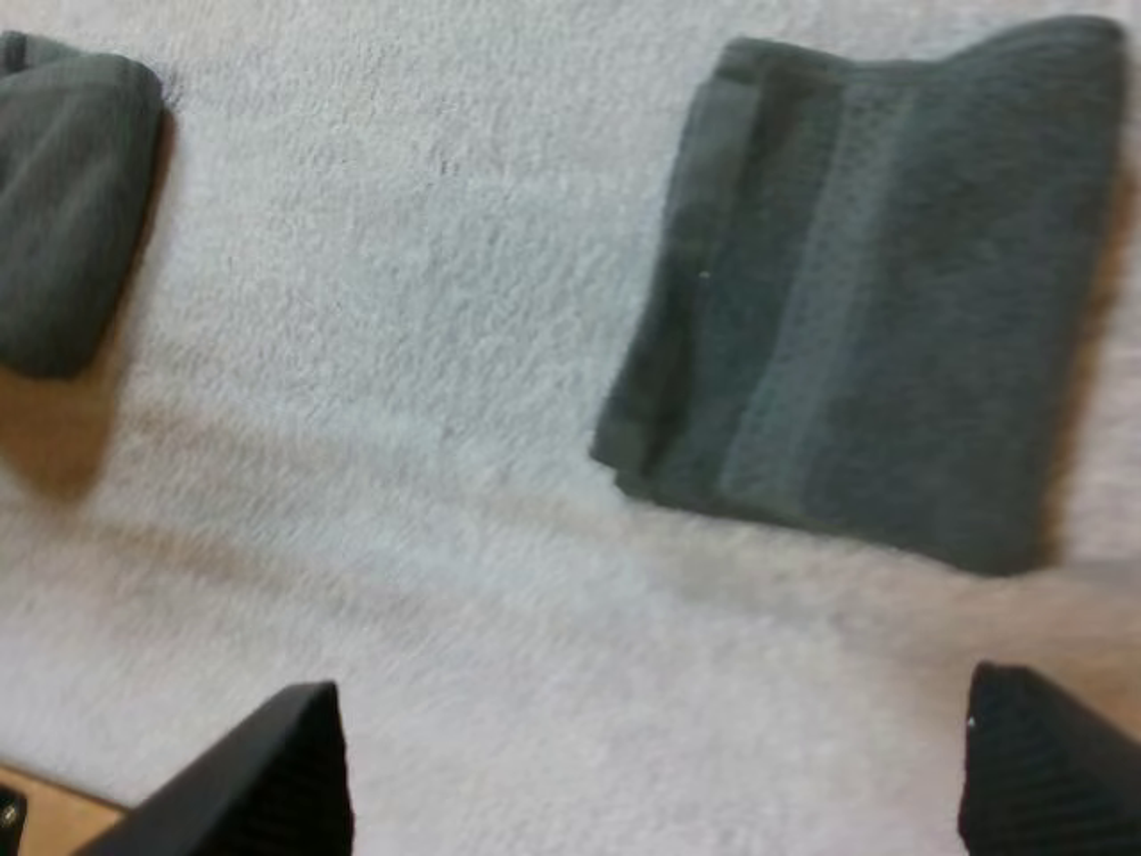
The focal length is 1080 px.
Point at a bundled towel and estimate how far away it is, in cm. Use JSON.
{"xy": [72, 204], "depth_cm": 46.4}
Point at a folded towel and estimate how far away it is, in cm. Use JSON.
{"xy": [874, 286], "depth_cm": 32.2}
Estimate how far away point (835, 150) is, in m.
0.334
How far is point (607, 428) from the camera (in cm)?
35.3
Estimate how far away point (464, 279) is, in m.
0.395
